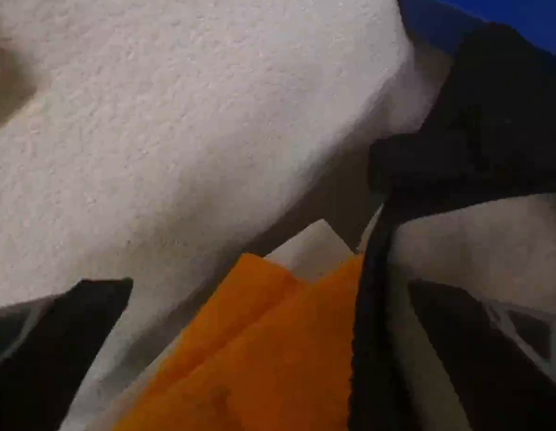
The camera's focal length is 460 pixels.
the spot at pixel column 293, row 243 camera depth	0.208 meters
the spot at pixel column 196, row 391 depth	0.158 meters
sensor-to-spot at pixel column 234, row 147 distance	0.219 meters
